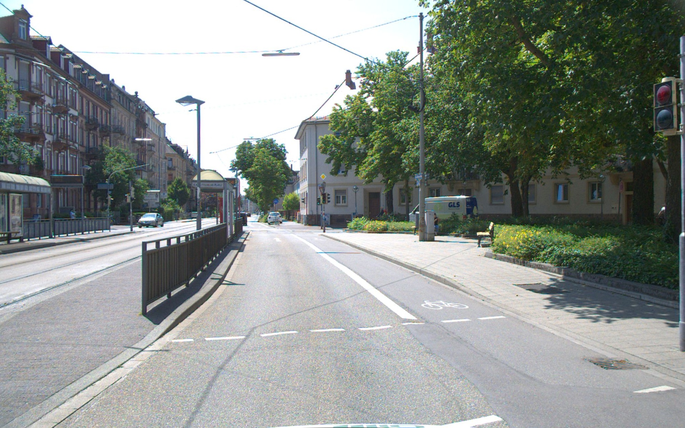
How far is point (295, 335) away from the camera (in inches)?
289

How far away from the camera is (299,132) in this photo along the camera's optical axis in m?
65.9

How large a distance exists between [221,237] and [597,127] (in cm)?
1210

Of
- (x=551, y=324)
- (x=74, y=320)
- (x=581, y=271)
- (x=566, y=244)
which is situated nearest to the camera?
(x=74, y=320)

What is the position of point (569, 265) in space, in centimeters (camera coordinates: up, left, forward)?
(-119, -504, 1312)

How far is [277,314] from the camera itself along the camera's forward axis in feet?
28.9

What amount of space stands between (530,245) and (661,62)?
516 cm

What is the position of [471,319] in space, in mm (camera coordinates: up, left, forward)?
(-1589, -1889, 8800)

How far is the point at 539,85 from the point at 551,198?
126 ft

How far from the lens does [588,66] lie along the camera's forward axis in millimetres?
11586

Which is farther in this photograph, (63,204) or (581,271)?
(63,204)

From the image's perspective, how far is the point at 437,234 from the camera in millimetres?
29827

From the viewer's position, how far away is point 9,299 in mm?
10016

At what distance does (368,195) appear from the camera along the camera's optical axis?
58884 mm

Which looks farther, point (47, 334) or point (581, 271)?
point (581, 271)

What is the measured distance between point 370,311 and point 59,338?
458 centimetres

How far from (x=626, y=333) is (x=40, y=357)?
709 centimetres

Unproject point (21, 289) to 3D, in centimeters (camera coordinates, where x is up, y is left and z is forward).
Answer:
(-148, 640, 1129)

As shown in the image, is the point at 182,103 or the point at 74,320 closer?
the point at 74,320

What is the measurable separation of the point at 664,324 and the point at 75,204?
226 feet

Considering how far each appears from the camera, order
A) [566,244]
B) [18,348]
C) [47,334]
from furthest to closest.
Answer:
1. [566,244]
2. [47,334]
3. [18,348]

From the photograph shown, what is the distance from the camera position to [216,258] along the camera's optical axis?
57.6 feet

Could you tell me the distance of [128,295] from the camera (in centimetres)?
971
